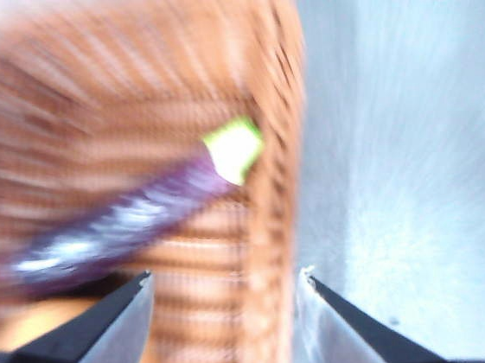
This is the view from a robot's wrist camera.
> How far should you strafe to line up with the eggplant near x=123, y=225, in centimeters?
5.9 cm left
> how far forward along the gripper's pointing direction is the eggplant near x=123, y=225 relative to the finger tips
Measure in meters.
~0.079 m
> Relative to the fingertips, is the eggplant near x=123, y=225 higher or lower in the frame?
higher
